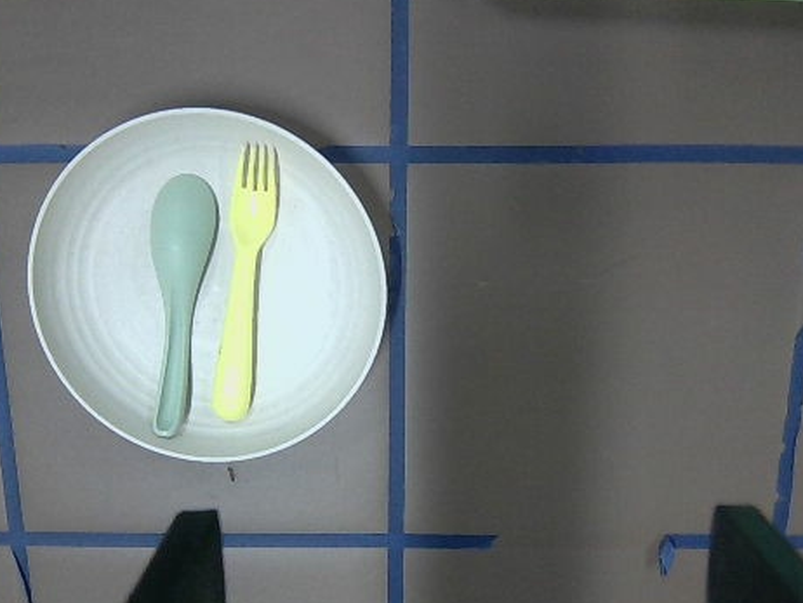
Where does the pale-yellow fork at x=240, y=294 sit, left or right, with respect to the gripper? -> The lateral correction needed for the pale-yellow fork at x=240, y=294 is to the left.
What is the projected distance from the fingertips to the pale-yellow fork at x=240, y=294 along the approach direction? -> Depth-wise, along the approach, the pale-yellow fork at x=240, y=294 lies in front of the fingers by 12.0 in.
